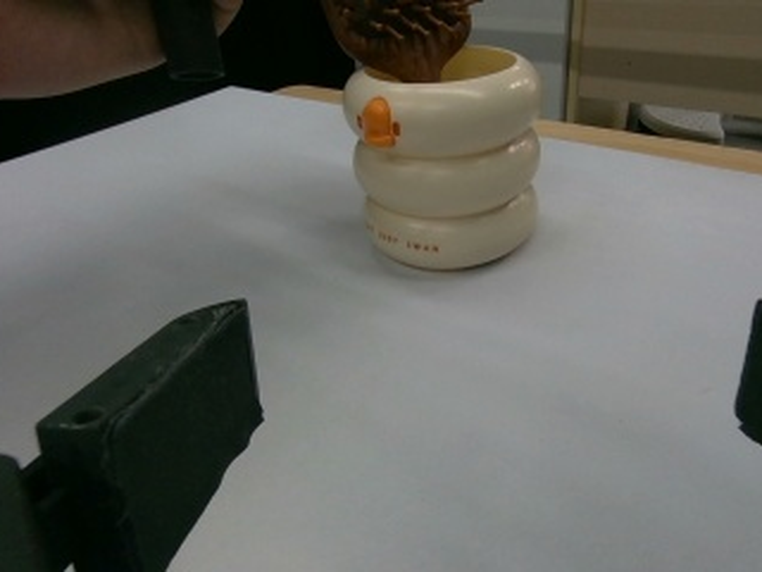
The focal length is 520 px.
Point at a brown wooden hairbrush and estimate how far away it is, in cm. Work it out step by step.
Location: (403, 36)
Opposite edges: (339, 41), (465, 41)
Size in pixels = 465 - 339 = 126 px
Real size ≈ 6.5 cm
Distance = focal length * real size / size in pixels = 520 * 6.5 / 126 = 26.8 cm
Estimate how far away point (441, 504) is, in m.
0.176
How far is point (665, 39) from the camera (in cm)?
128.3
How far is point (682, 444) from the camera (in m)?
0.189
